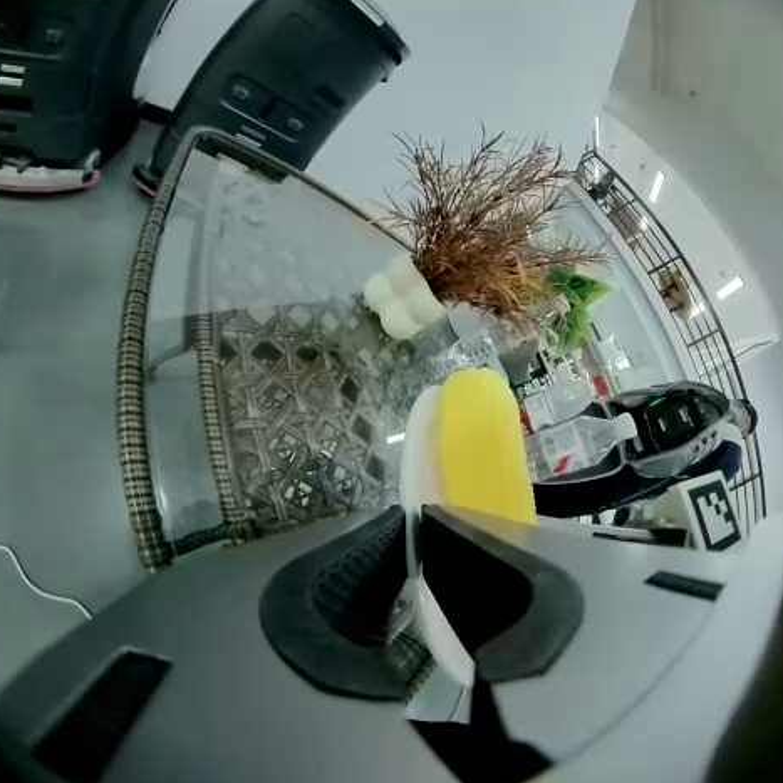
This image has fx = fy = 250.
- open gripper how much for the white vase, in inches? Digits only.
= 2.7
